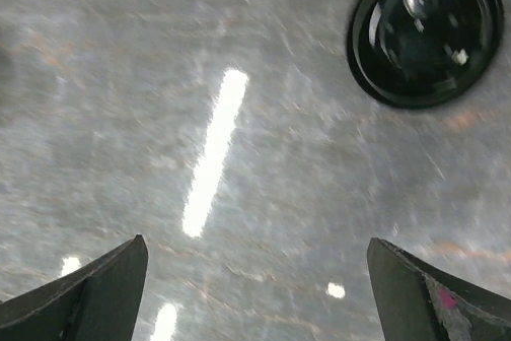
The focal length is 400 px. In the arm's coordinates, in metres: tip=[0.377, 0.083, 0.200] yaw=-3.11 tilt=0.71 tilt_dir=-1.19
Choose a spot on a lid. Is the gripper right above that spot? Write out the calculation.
Lid: at (426, 30)
Spot straight below the gripper: (322, 174)
Offset right in the image ≈ 0.069 m
Offset up in the image ≈ 0.101 m
Image right, in the arm's axes = (cos(yaw), sin(yaw)) = (cos(-3.11), sin(-3.11)) = (-1.000, -0.032)
Image up, in the arm's axes = (-sin(yaw), cos(yaw)) = (0.032, -1.000)
Move = offset right × image right + offset up × image up = 0.069 × (-1.000, -0.032) + 0.101 × (0.032, -1.000) = (-0.066, -0.103) m
New position = tip + move = (0.377, 0.083) + (-0.066, -0.103) = (0.311, -0.020) m
Length of the move = √((-0.066)² + (-0.103)²) = 0.122 m
Lined up (within 0.02 m)? 0.122 ≥ 0.02, so no
